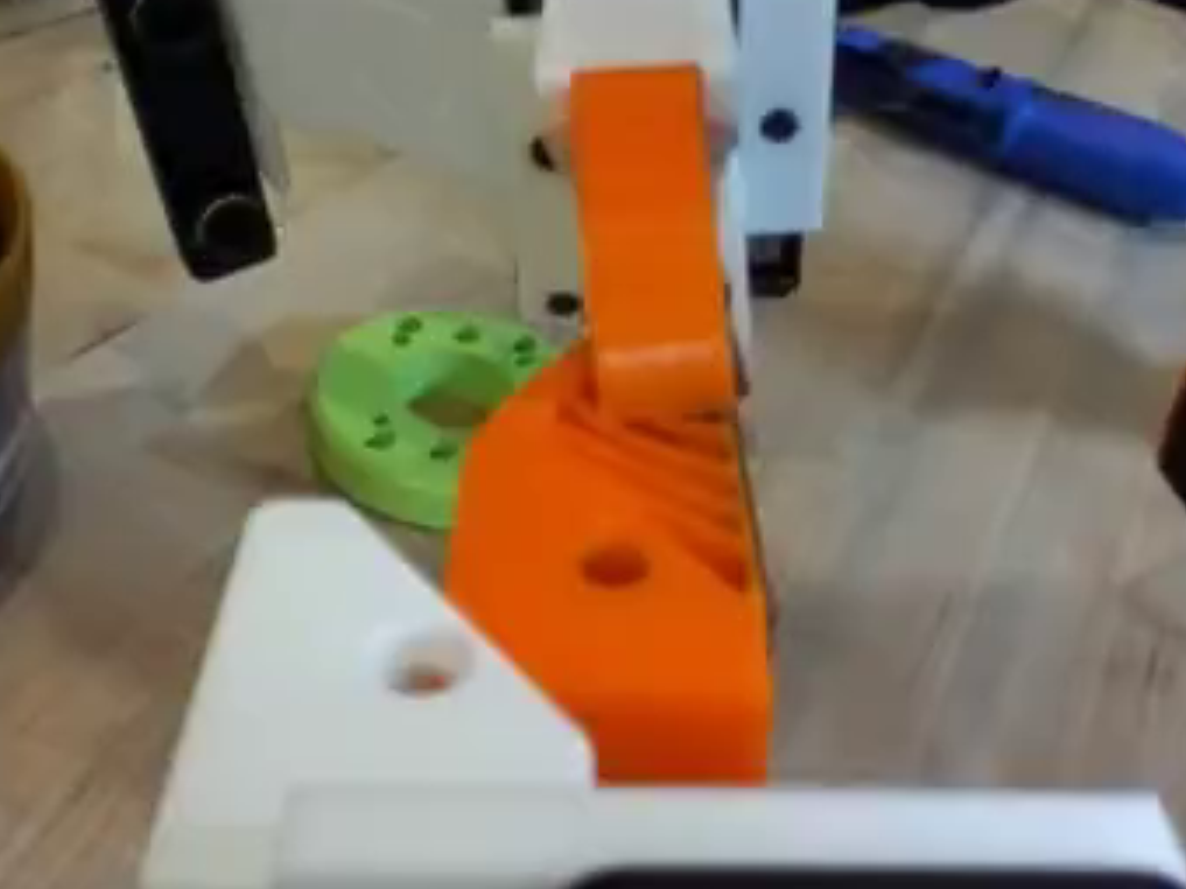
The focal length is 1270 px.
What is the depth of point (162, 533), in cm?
35.8
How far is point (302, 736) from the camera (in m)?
0.103
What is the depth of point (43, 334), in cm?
41.4
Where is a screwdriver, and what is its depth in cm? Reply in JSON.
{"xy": [1054, 138], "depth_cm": 61.1}
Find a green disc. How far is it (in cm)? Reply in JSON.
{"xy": [414, 376], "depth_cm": 40.8}
